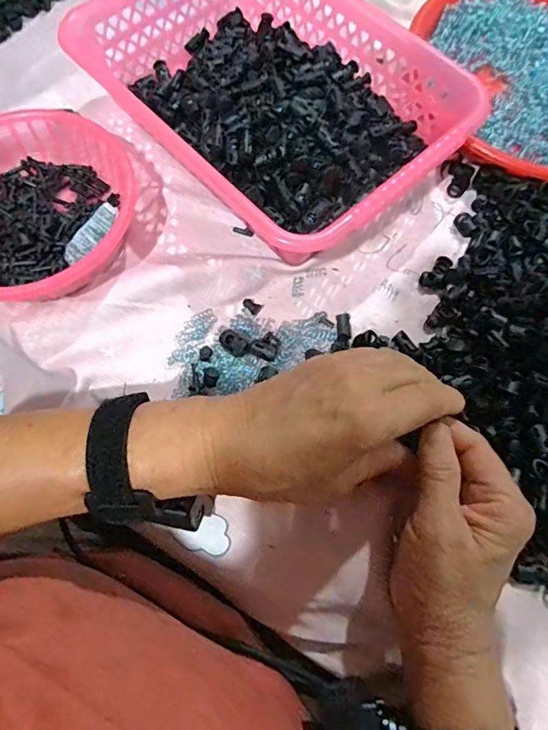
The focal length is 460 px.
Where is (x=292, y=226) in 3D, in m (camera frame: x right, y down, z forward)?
(0.013, -0.102, 0.334)

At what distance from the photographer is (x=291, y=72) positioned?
1.259 ft

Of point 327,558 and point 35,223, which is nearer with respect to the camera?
point 327,558

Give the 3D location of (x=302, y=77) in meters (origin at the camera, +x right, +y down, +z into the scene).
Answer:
(0.024, -0.241, 0.376)

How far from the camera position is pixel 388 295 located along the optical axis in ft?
1.235

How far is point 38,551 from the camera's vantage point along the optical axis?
0.355 meters

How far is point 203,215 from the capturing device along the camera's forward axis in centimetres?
39.1

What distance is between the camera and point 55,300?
35.4 cm

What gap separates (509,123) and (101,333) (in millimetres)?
401

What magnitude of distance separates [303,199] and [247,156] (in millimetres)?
54

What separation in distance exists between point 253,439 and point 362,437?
0.054 meters

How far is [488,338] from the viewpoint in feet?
1.109

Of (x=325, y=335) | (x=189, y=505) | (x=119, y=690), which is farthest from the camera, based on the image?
(x=325, y=335)

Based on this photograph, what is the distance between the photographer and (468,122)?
13.43 inches

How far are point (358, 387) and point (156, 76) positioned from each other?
0.379 meters

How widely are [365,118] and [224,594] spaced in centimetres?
39.1

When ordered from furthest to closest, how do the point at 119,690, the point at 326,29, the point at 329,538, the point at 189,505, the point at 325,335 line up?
the point at 326,29 → the point at 325,335 → the point at 329,538 → the point at 189,505 → the point at 119,690

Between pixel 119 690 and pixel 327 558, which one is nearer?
pixel 119 690

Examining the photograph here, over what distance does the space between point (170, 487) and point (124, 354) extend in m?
0.148

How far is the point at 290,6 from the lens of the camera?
416 millimetres

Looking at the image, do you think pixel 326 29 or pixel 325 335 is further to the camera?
pixel 326 29

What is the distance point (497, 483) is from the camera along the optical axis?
0.261 m

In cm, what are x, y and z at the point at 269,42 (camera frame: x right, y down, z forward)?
(-0.5, -29.5, 40.8)
